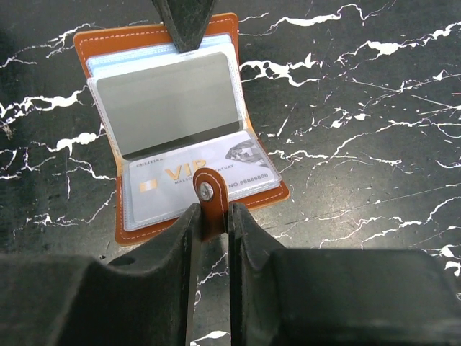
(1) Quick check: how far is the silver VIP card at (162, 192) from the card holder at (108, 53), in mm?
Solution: My estimate is 89 mm.
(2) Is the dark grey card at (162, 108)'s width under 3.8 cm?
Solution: No
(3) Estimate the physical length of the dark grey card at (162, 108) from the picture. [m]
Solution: around 0.086 m
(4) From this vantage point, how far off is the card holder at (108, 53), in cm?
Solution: About 16.8 cm from the camera.
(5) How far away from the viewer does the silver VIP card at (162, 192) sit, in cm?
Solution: Its depth is about 17.2 cm.
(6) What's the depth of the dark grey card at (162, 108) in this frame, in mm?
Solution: That's 189 mm.
